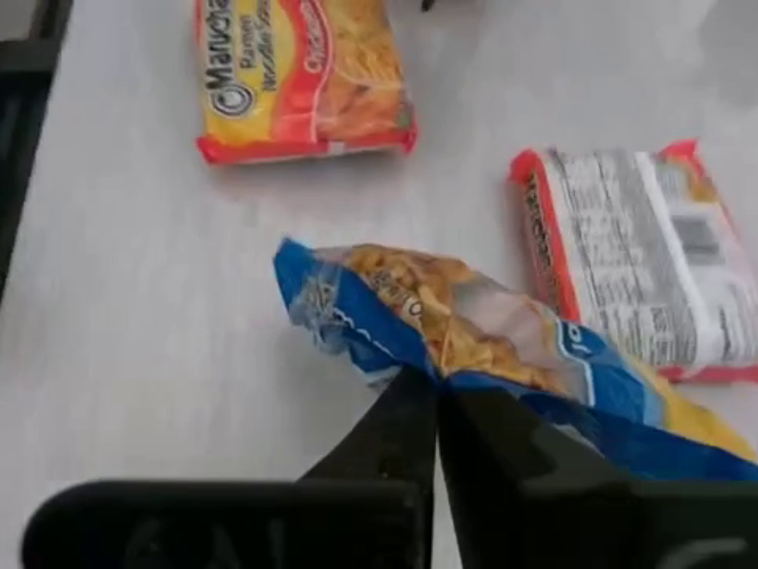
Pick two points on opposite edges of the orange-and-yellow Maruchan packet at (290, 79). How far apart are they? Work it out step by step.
True span ≈ 10.3 cm
Edge pixels: (203, 81), (402, 78)
Span in pixels = √((402 - 203)² + (81 - 78)²) = 199 px
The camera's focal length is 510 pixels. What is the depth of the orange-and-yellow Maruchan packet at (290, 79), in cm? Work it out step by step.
Distance from the camera = focal length · true span / span in pixels = 510 · 10.3 / 199 = 26.4 cm
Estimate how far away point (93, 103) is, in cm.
27.5
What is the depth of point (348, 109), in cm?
26.4
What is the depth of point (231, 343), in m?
0.234
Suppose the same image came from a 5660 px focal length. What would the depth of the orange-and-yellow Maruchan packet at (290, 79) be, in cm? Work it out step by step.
Distance from the camera = focal length · true span / span in pixels = 5660 · 10.3 / 199 = 293.0 cm
